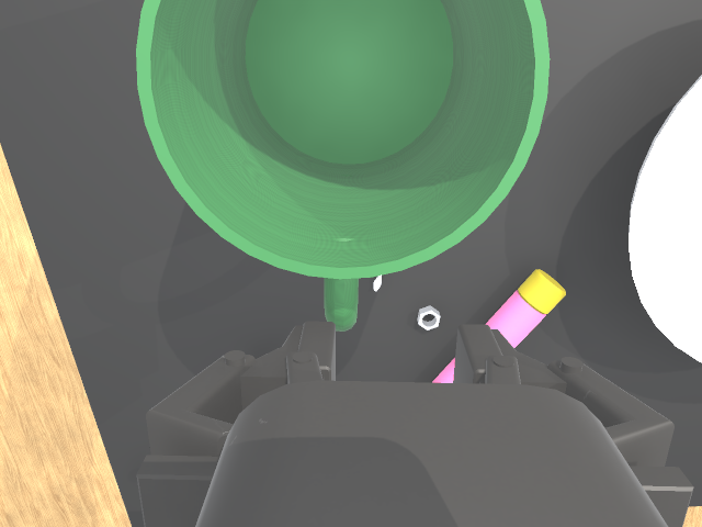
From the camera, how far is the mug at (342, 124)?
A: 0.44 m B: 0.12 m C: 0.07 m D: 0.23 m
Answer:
D
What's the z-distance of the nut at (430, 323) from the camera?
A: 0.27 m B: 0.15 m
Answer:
A
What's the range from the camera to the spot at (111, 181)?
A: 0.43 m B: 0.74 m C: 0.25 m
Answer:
C
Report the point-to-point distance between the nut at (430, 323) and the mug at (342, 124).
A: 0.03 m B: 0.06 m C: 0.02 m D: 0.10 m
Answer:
D
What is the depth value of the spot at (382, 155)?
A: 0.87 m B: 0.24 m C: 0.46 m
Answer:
B
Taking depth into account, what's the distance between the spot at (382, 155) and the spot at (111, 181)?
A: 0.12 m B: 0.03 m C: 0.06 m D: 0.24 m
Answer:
A
